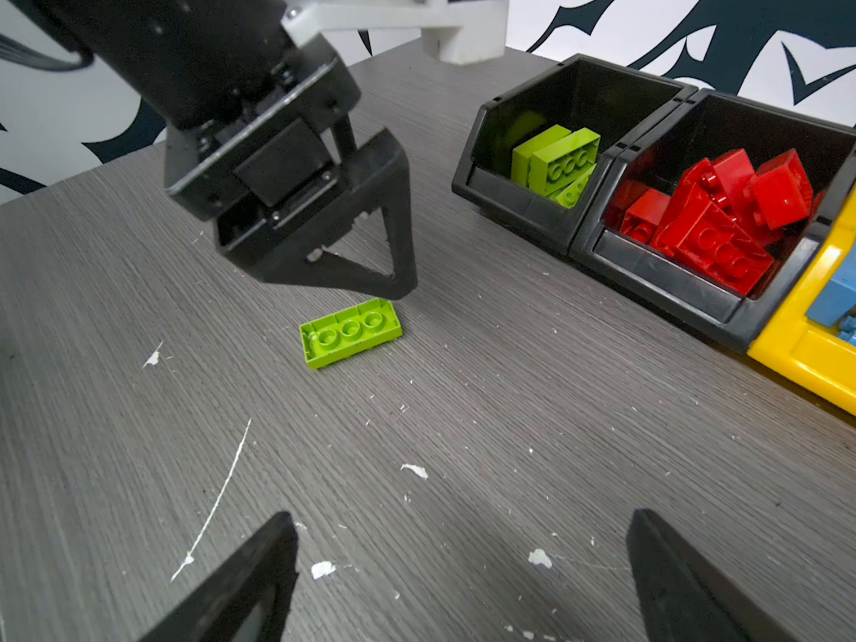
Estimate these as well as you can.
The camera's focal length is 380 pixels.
Operator: Could you estimate how far the long white scratch seen at <187, 559> is from the camera? I need it in mm.
Robot: roughly 190 mm
Operator: From this vantage point, how far off is the end black bin seen at <720, 122>? I need it in mm.
Robot: roughly 312 mm
Operator: Report the longest visible dimension of the green brick seen at <356, 329>. I need it in mm.
Robot: roughly 65 mm
Operator: need distance the long white scratch seen at <187, 559> to the green brick seen at <356, 329>
I need it in mm.
Robot: roughly 143 mm
